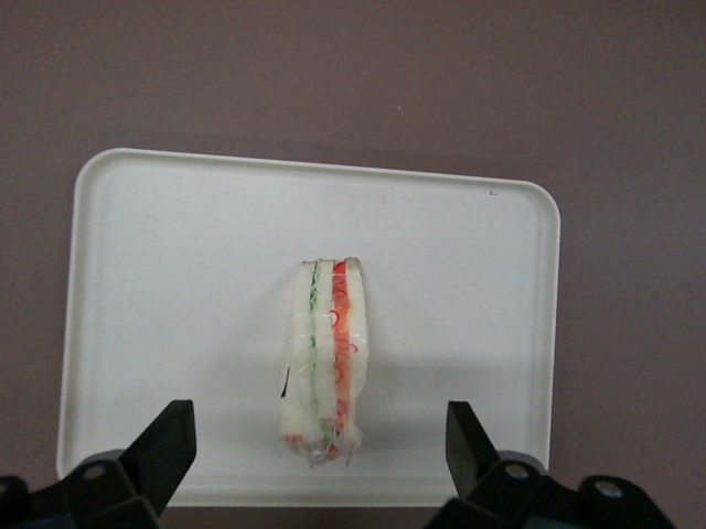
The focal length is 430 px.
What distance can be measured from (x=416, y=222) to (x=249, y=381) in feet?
0.605

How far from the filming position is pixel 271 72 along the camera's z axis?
34.3 centimetres

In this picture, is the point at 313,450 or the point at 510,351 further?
the point at 510,351

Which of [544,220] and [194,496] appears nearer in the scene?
[194,496]

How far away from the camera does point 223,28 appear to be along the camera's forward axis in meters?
0.339

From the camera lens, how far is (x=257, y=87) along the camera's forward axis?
0.341 m

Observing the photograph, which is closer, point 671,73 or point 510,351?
point 510,351

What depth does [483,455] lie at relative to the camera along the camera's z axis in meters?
0.114

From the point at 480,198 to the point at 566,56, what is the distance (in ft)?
0.493

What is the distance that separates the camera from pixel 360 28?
0.351 meters

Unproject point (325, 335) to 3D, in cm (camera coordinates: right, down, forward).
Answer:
(-2.1, 4.5, 29.5)

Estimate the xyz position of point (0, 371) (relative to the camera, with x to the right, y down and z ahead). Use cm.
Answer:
(-26.4, 7.6, 31.7)

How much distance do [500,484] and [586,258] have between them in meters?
0.322

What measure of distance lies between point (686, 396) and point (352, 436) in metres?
0.313

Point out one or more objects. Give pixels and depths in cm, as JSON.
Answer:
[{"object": "sandwich", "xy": [324, 357], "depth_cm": 28.6}]

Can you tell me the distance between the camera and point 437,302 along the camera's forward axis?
1.153ft

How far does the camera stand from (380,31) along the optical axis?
1.158 feet

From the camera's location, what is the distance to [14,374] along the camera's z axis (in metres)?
0.318
